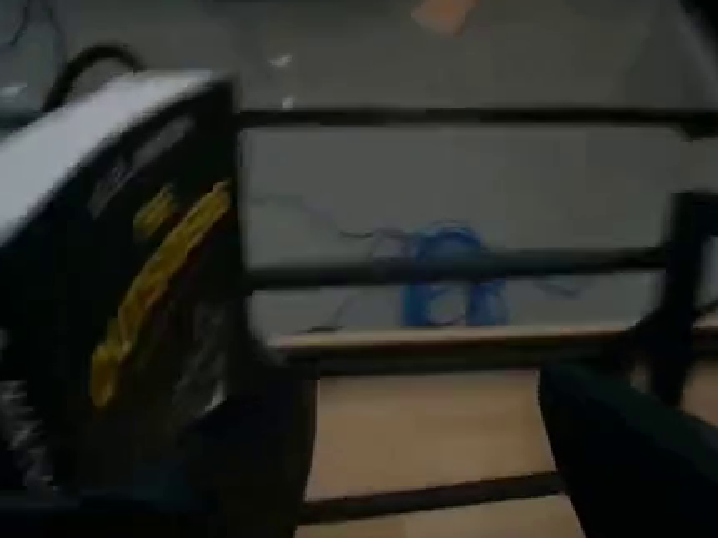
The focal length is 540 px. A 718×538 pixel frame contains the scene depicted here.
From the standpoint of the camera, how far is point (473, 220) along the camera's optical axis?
139.2 centimetres

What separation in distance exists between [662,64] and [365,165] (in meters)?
1.19

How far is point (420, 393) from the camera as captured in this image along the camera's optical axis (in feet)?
1.24

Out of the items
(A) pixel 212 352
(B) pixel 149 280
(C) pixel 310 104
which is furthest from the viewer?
(C) pixel 310 104

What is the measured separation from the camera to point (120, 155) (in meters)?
0.14

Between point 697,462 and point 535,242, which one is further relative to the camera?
point 535,242

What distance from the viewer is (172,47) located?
1624 mm

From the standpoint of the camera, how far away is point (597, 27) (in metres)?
1.93

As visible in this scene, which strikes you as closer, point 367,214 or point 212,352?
point 212,352

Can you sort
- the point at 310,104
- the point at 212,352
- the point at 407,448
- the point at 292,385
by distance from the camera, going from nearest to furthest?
the point at 292,385 < the point at 212,352 < the point at 407,448 < the point at 310,104

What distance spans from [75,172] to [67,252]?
0.02 metres

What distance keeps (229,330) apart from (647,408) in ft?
0.51

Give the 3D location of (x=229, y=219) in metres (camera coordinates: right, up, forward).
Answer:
(-0.047, 0.018, 0.196)

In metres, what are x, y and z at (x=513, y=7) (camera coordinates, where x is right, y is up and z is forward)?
(0.558, 0.942, 1.941)

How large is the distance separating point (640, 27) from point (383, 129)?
115.6 cm

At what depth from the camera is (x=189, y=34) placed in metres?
1.66

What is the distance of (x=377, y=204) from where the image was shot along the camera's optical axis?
138.6 cm

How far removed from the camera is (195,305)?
0.18 metres

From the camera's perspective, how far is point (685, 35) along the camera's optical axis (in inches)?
76.61

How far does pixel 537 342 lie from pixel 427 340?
0.08 m

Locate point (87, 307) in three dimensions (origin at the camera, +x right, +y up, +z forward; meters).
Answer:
(-0.065, -0.009, 0.130)

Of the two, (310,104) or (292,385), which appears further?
(310,104)

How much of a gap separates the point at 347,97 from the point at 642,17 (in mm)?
1237
